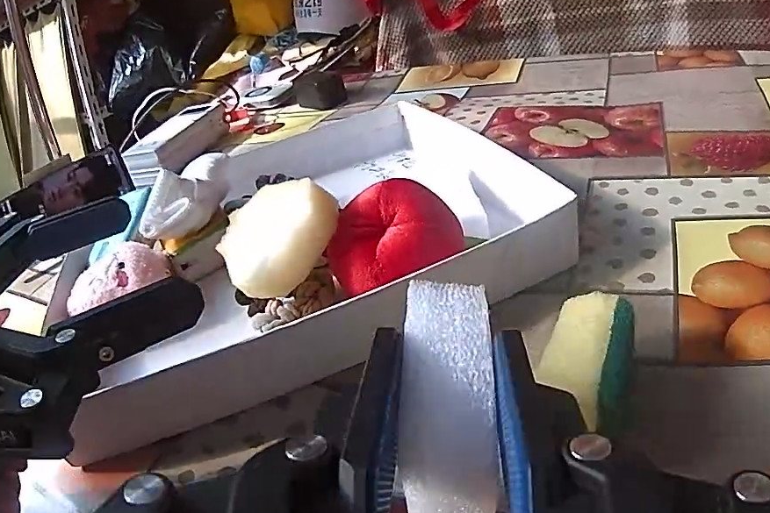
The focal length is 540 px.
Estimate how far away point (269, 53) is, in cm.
104.1
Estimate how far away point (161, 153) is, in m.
0.535
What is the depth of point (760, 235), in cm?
27.9
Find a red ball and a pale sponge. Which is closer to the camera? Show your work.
Red ball: at (398, 229), depth ≈ 26.3 cm
Pale sponge: at (587, 359), depth ≈ 17.8 cm
Compare the depths: 17.8 < 26.3
Closer: pale sponge
